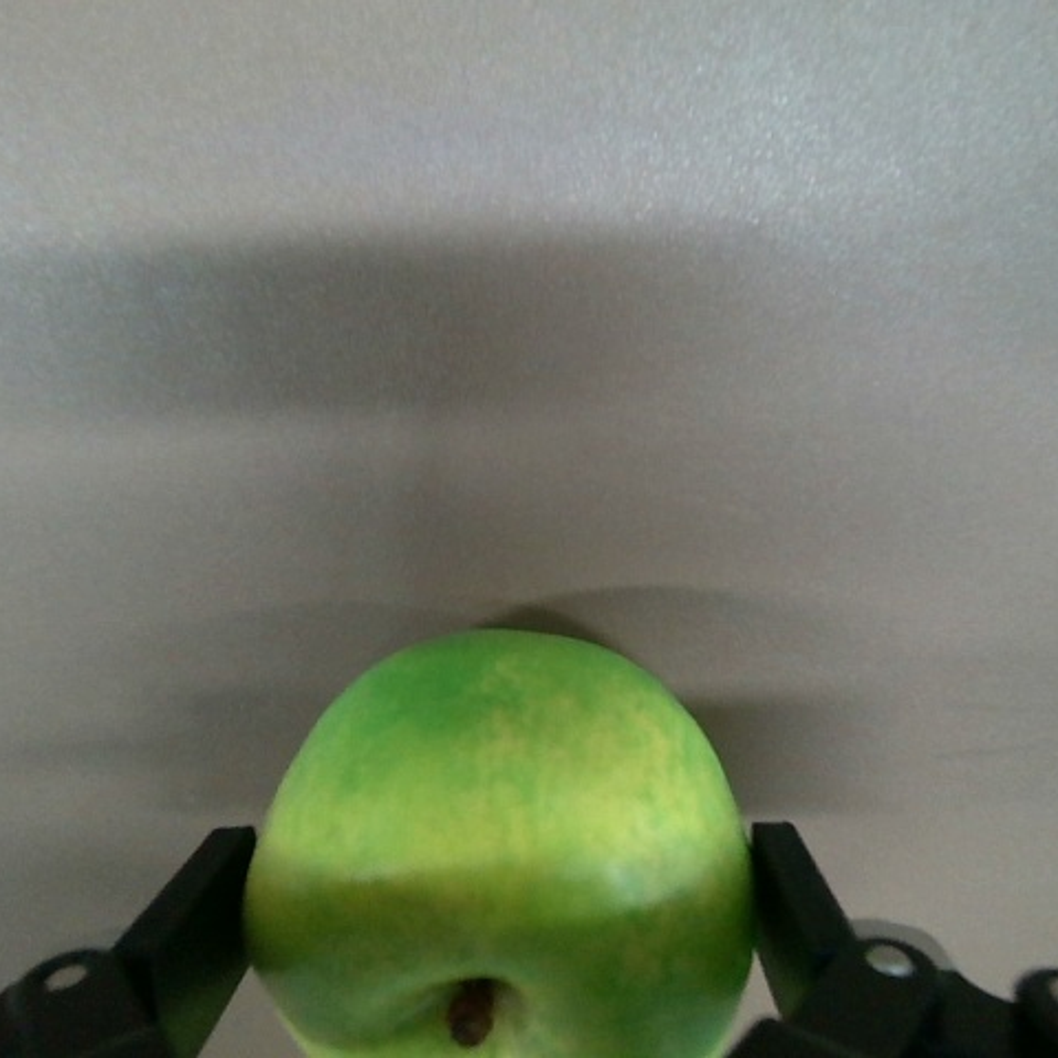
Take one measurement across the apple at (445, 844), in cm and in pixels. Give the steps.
Physical size ≈ 7.3 cm
Endpoints: (258, 844), (746, 844)
Size in the image = 746 - 258 = 488 px
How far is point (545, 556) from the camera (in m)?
0.162
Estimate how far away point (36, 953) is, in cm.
20.1
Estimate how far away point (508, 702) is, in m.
0.124
